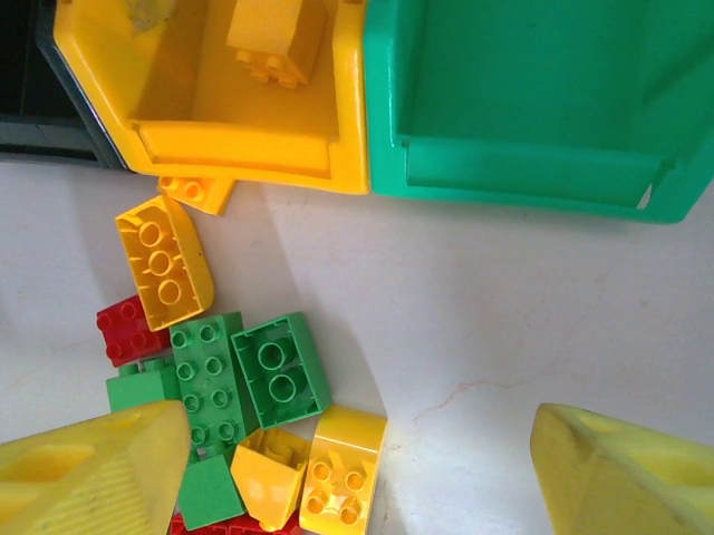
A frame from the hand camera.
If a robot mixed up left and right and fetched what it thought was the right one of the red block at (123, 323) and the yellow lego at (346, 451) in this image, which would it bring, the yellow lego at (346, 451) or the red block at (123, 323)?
the red block
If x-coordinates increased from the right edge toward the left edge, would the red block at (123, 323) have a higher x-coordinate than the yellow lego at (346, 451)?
yes
